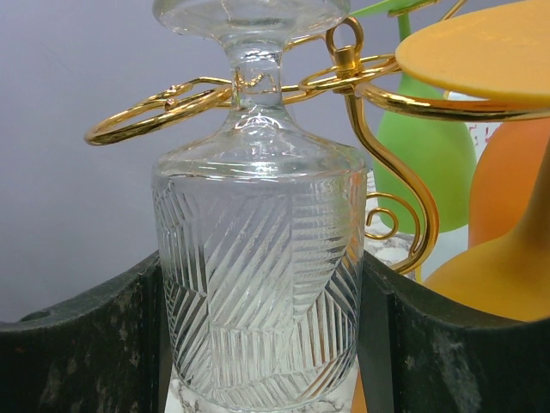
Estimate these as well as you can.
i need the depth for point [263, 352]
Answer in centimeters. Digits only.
9.0
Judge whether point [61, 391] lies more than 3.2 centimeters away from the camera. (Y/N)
Y
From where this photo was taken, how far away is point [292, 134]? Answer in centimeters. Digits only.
9.4
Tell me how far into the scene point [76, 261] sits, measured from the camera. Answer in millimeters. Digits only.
583
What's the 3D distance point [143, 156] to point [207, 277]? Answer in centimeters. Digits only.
56.7
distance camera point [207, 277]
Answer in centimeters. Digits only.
8.8
